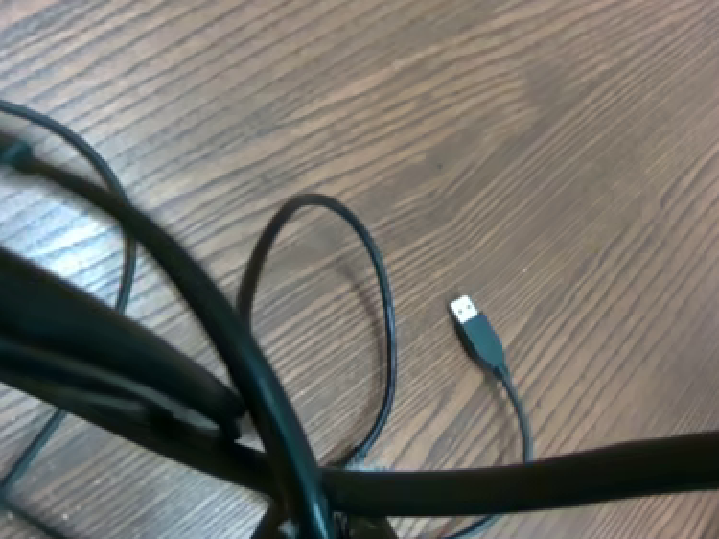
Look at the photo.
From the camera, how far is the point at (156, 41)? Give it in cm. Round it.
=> 30 centimetres
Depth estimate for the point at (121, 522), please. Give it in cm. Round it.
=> 24 centimetres
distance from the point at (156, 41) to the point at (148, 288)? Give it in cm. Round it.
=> 12 centimetres
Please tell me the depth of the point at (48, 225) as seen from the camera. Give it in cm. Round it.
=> 26 centimetres
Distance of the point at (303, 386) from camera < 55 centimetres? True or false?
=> True
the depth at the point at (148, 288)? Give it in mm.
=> 270 millimetres
